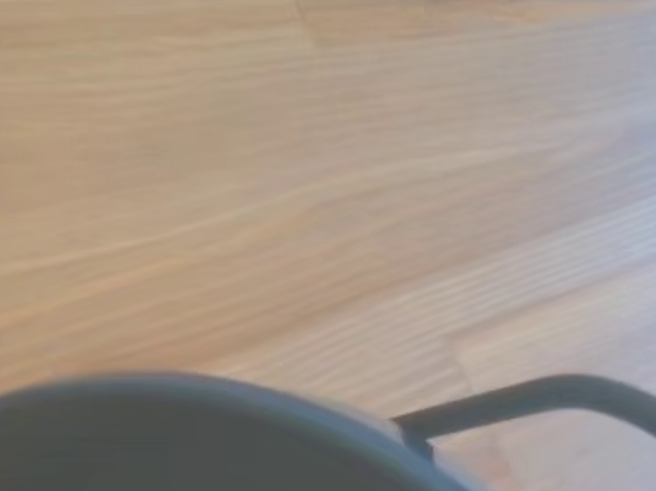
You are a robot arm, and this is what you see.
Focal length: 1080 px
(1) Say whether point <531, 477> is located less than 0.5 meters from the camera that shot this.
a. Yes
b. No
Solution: a
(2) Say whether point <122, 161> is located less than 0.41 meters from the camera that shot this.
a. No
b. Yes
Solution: b
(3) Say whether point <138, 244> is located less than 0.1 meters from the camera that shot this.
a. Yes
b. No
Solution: b
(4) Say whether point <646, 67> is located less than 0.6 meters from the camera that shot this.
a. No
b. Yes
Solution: b
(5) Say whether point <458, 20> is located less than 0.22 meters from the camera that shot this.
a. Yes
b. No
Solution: b
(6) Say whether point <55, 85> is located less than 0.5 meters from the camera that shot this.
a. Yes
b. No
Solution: a
